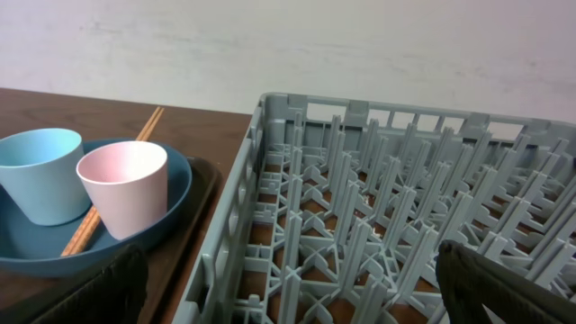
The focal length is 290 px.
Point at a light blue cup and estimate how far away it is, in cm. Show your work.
Location: (40, 152)
Edges: (36, 129), (49, 225)
Span in pixels = √((49 − 36)² + (225 − 129)²) = 97 px
Actual span ≈ 10.2 cm
Distance = focal length × actual span / span in pixels = 290 × 10.2 / 97 = 30.5 cm
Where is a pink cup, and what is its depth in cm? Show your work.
Location: (122, 170)
Edges: (112, 144), (153, 223)
Span in pixels = √((153 − 112)² + (223 − 144)²) = 89 px
Actual span ≈ 9.2 cm
Distance = focal length × actual span / span in pixels = 290 × 9.2 / 89 = 30.0 cm
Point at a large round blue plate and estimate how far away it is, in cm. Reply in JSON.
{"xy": [32, 243], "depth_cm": 28.5}
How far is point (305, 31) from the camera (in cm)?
53.3
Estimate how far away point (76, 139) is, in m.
0.302
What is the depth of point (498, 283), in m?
0.067
